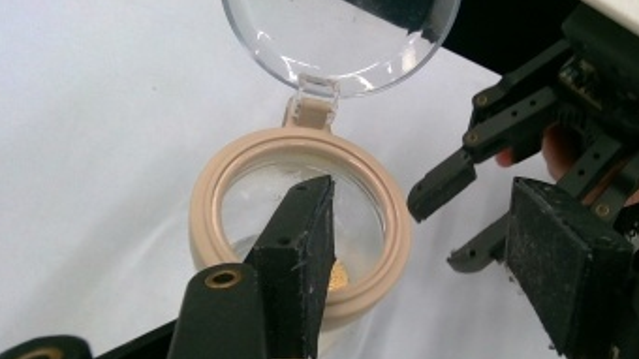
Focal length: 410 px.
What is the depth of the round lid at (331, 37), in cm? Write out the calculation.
Physical size ~ 7.2 cm
Edges: (239, 37), (442, 37)
Size in the image = 442 - 239 = 203 px
Distance from the camera = focal length * physical size / size in the image = 410 * 7.2 / 203 = 14.5 cm
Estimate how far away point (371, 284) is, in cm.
14.1
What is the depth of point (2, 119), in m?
0.222
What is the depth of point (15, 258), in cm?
19.0
